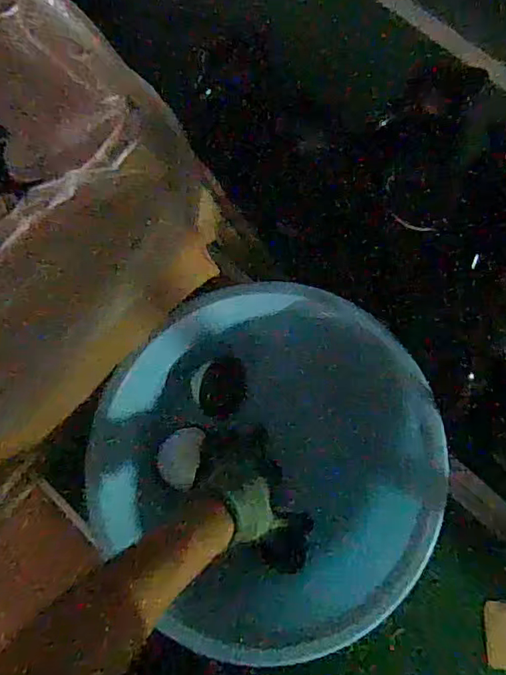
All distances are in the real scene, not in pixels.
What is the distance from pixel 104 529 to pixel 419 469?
34.2cm

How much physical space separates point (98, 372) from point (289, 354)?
8.79 inches

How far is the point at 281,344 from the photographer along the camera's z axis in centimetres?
66.3

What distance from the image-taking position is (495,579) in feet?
2.220

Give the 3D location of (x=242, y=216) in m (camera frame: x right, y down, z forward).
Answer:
(-0.013, -0.152, 0.656)

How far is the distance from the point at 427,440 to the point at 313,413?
5.39 inches

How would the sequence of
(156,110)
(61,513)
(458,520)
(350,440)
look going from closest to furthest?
(156,110), (61,513), (350,440), (458,520)

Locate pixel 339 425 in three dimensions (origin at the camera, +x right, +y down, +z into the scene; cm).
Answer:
(10.4, 10.3, 63.5)

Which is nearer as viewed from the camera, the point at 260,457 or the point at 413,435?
the point at 413,435

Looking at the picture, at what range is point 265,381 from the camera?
0.664 meters

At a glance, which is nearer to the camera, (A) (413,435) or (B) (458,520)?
(A) (413,435)

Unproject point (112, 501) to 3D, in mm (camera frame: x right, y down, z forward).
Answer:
(-150, 175, 611)

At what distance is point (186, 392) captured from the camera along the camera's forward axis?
660 millimetres

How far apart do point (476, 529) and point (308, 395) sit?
0.948 ft

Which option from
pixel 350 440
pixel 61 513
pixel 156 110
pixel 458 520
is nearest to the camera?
pixel 156 110

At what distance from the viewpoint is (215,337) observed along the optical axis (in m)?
0.668

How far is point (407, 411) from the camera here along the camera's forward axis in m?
0.596

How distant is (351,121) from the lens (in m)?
0.617

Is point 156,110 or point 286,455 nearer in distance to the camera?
point 156,110

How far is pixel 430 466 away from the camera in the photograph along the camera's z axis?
0.574 metres

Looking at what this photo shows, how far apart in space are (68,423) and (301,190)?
37.9 cm

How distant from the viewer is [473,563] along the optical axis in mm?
691

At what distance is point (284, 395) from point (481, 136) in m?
0.382
